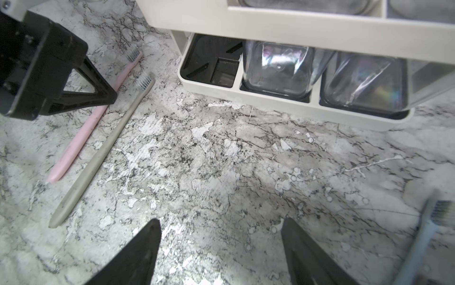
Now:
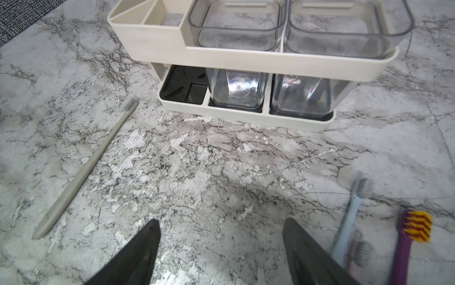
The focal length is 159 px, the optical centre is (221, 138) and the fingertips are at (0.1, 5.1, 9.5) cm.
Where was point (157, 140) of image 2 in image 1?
[177, 128]
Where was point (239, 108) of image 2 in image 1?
[279, 95]
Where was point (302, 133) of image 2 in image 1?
[358, 132]
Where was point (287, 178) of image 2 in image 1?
[336, 187]
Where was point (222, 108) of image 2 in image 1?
[257, 94]
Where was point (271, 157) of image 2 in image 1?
[316, 159]
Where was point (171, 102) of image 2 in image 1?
[193, 82]
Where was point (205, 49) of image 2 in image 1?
[257, 9]
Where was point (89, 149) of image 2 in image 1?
[102, 133]
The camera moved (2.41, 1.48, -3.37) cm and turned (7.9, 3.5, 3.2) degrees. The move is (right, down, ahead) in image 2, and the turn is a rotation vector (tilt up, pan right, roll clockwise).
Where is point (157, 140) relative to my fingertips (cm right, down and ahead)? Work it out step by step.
In image 1: (177, 128)
Lens distortion: small
Corrected for the turn = (177, 128) rotated by (-7.9, -3.5, -3.2) degrees = (166, 153)
Disparity in y = 153 - 140 = 13 px
Pixels from centre = 153 - 138 = 15 px
Depth = (focal length × move down - pixels from centre × move ahead) / disparity = (159 × 1.48 - 15 × (-3.37)) / 13 = (235.32 - (-50.55)) / 13 = 285.87 / 13 = 22.0 cm
Right of the camera = (x - centre x) × depth / focal length = (157 - 221) × 22.0 / 159 = -8.9 cm
Down from the camera = (y - centre y) × depth / focal length = (140 - 138) × 22.0 / 159 = 0.3 cm
Offset = (right, down, depth) - fingertips = (-8.9, 0.3, 22.0) - (0.1, 5.1, 9.5) = (-9.0, -4.8, 12.5) cm
Between the fingers? no
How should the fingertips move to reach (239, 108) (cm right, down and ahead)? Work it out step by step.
In image 1: (279, 95)
Lens distortion: small
Corrected for the turn = (279, 95) rotated by (-7.9, -3.5, -3.2) degrees = (265, 116)
Disparity in x = 265 - 239 = 26 px
Pixels from centre = 265 - 221 = 44 px
Depth = (focal length × move right - pixels from centre × move ahead) / disparity = (159 × 2.41 - 44 × (-3.37)) / 26 = (383.19 - (-148.28)) / 26 = 531.47 / 26 = 20.4 cm
Right of the camera ≈ 2.4 cm
Down from the camera ≈ -3.6 cm
Offset = (right, down, depth) - fingertips = (2.4, -3.6, 20.4) - (0.1, 5.1, 9.5) = (2.3, -8.7, 10.9) cm
Between the fingers? no
